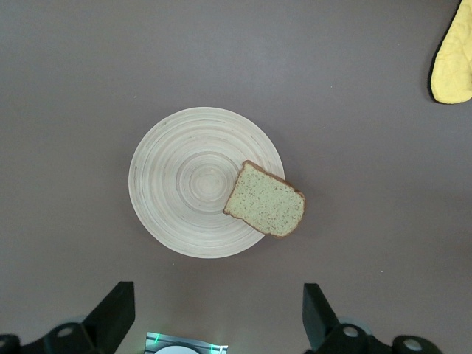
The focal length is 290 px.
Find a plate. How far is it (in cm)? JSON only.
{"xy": [187, 161], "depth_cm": 56.1}
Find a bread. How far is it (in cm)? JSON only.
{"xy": [262, 199], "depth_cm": 53.9}
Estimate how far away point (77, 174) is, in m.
0.584
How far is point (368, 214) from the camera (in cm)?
59.4
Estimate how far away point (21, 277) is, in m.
0.644
